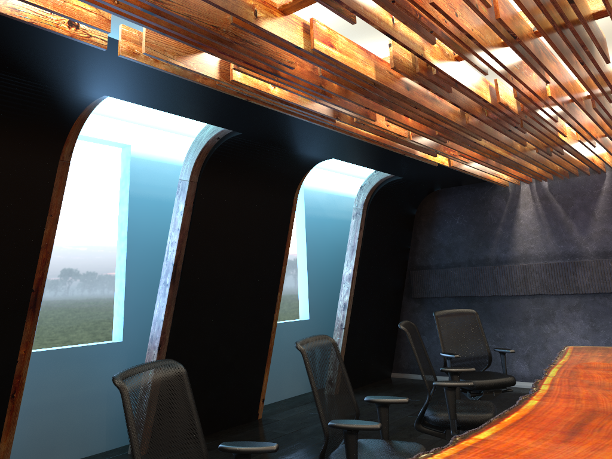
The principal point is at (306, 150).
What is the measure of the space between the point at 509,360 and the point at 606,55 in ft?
19.1

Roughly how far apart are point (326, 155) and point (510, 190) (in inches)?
144

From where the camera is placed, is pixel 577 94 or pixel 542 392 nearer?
pixel 542 392

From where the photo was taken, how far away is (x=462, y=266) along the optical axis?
334 inches

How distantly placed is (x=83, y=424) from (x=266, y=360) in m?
2.13

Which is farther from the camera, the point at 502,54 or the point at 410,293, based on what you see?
the point at 410,293

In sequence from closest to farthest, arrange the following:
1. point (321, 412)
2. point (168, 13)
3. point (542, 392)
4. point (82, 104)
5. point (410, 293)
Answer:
point (168, 13)
point (321, 412)
point (542, 392)
point (82, 104)
point (410, 293)

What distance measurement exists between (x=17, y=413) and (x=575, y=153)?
627cm

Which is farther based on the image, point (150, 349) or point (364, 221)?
point (364, 221)

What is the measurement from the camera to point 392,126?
194 inches

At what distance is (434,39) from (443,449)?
2.15 metres

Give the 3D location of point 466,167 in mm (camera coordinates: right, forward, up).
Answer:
(2086, 6813, -218)

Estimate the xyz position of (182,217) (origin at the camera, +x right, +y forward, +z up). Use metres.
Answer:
(-1.26, 5.35, -0.68)

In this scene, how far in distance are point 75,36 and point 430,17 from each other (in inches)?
76.7

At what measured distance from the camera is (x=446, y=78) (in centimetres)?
374

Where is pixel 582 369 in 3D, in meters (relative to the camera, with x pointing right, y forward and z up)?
(2.19, 4.15, -1.73)

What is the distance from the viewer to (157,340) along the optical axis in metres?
5.26

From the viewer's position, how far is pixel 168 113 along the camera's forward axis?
6098 mm

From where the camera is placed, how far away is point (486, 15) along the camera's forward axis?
2.86 metres

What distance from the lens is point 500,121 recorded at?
481 centimetres

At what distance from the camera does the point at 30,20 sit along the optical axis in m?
2.71

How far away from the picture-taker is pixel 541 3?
273 centimetres

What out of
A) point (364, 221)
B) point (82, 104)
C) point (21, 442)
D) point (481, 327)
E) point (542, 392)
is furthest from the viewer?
point (364, 221)
